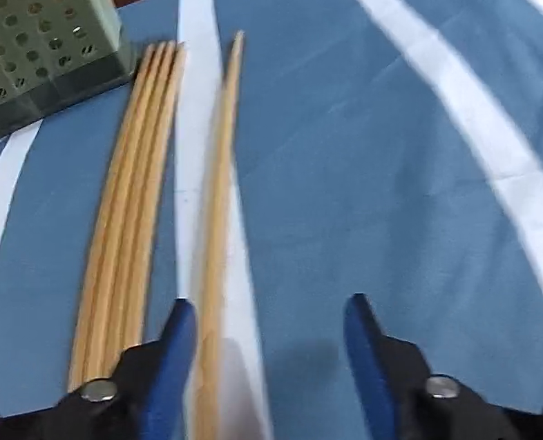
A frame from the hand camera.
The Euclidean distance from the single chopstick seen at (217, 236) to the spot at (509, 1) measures 263 millimetres.
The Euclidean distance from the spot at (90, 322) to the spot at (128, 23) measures 270 millimetres.
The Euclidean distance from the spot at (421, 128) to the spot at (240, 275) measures 103 millimetres.
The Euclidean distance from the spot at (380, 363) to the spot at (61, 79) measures 255 millimetres.
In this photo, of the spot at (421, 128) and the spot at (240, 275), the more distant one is the spot at (421, 128).
